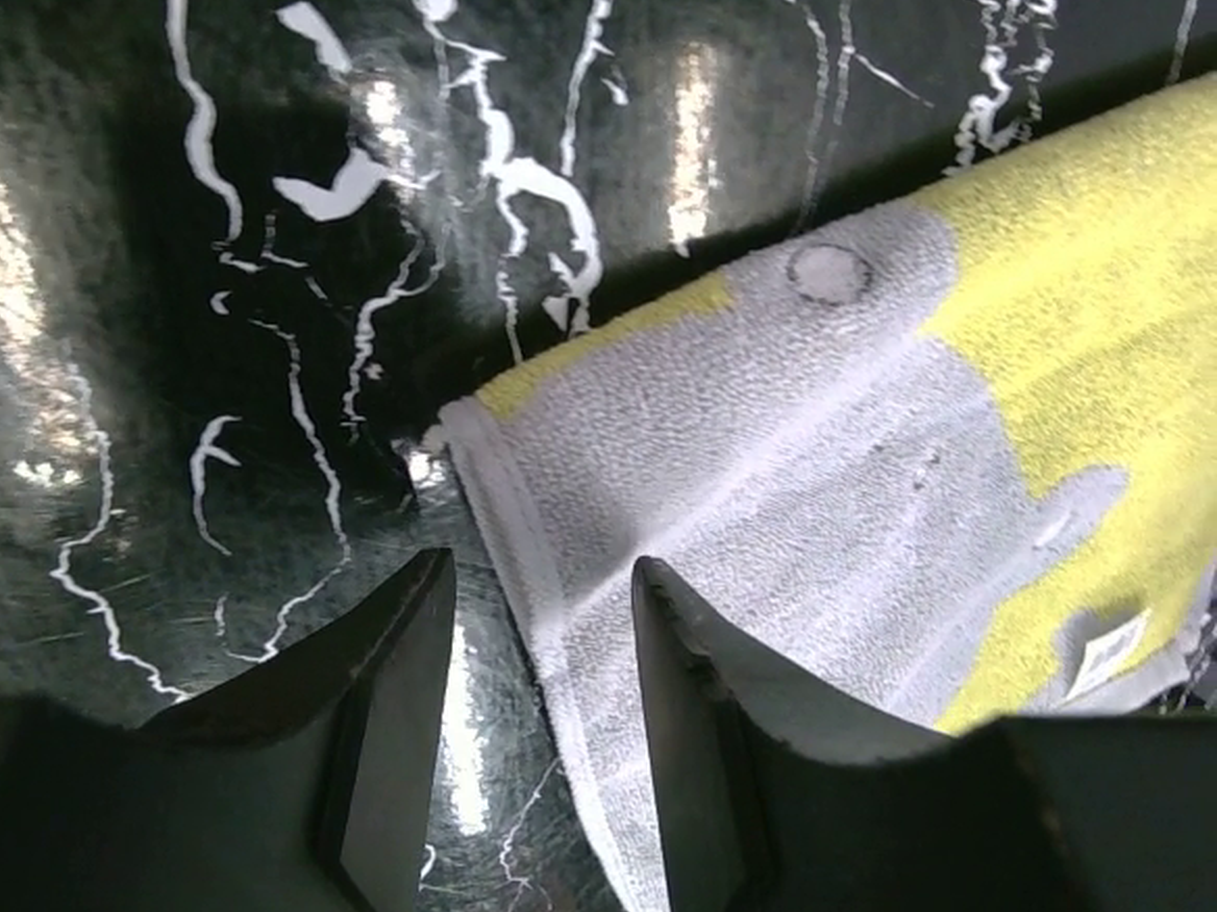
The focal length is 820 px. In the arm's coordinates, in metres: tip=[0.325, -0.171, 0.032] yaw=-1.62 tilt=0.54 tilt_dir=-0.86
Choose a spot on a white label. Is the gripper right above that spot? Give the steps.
White label: pixel (1107, 652)
Going straight down, the gripper lands at: (531, 560)
Error right in the picture: about 0.222 m
Error up in the picture: about -0.103 m
Picture right, in the arm's axes = (cos(yaw), sin(yaw)) = (cos(-1.62), sin(-1.62)) = (-0.049, -0.999)
Picture up, in the arm's axes = (-sin(yaw), cos(yaw)) = (0.999, -0.049)
Move = error right * picture right + error up * picture up = 0.222 * (-0.049, -0.999) + (-0.103) * (0.999, -0.049) = (-0.114, -0.217) m
Target = tip + move = (0.325, -0.171) + (-0.114, -0.217) = (0.211, -0.388) m
Length of the move = sqrt((-0.114)^2 + (-0.217)^2) = 0.245 m
Lined up (within 0.02 m)? 0.245 >= 0.02, so no
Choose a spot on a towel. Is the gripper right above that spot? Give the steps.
Towel: pixel (913, 434)
Going straight down, the gripper lands at: (531, 560)
Error right in the picture: about 0.097 m
Error up in the picture: about 0.007 m
Picture right, in the arm's axes = (cos(yaw), sin(yaw)) = (cos(-1.62), sin(-1.62)) = (-0.049, -0.999)
Picture up, in the arm's axes = (-sin(yaw), cos(yaw)) = (0.999, -0.049)
Move = error right * picture right + error up * picture up = 0.097 * (-0.049, -0.999) + 0.007 * (0.999, -0.049) = (0.002, -0.097) m
Target = tip + move = (0.325, -0.171) + (0.002, -0.097) = (0.327, -0.268) m
Length of the move = sqrt(0.002^2 + (-0.097)^2) = 0.097 m
Lined up (within 0.02 m)? 0.097 >= 0.02, so no
